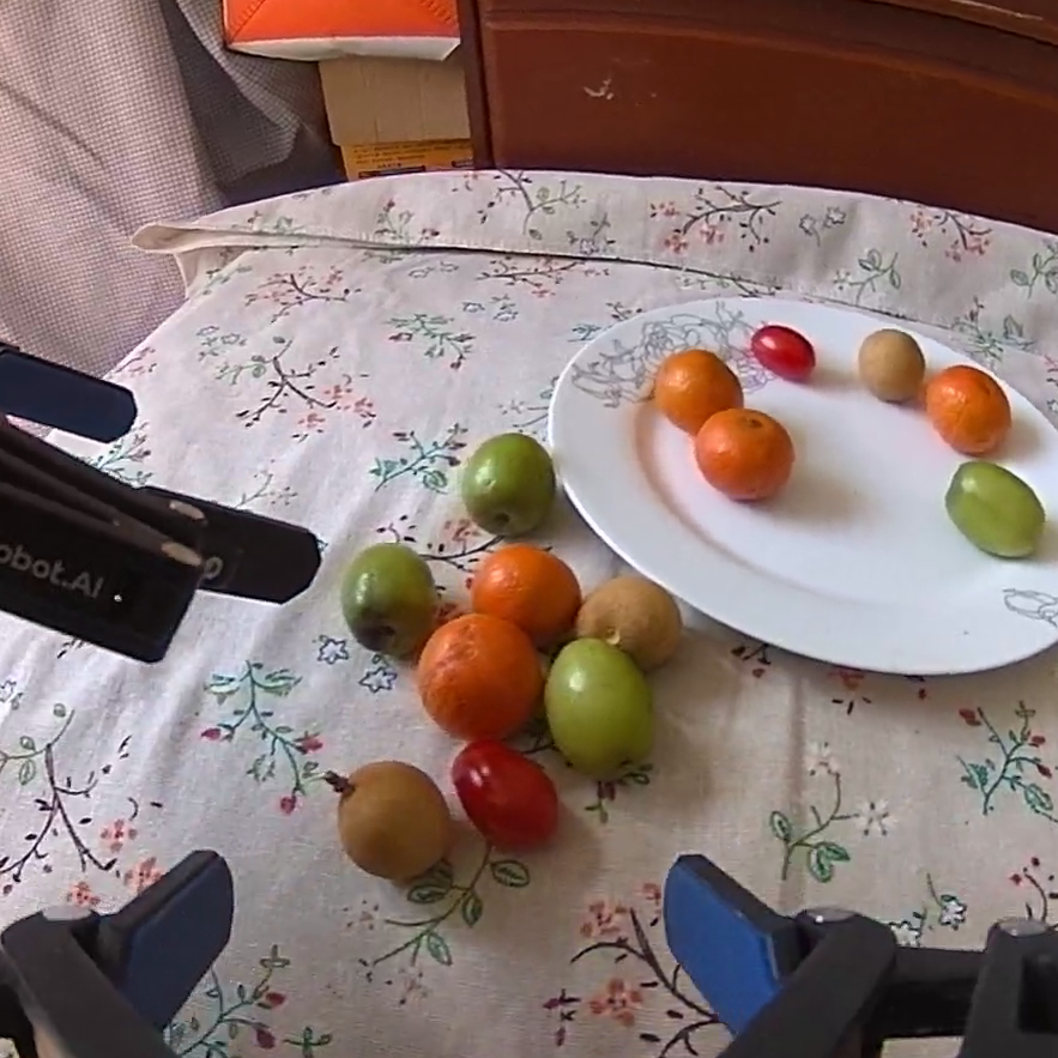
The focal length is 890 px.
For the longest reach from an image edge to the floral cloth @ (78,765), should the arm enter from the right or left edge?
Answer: Right
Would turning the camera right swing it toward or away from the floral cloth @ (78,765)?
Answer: Away from
